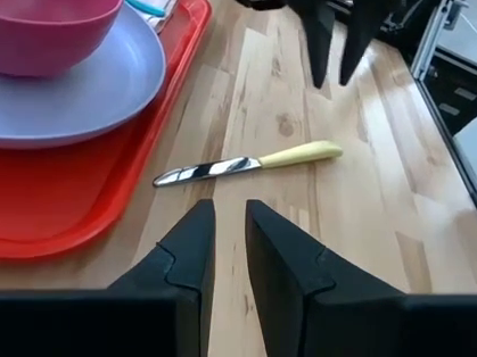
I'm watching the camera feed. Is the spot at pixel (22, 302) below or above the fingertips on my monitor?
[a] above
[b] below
b
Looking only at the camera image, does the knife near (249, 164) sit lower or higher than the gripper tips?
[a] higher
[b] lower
a
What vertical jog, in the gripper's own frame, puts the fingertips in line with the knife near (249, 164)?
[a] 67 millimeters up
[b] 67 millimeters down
b
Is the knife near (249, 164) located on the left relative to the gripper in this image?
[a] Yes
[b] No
b
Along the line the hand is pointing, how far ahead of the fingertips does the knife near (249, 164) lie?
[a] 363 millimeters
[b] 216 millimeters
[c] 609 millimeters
b
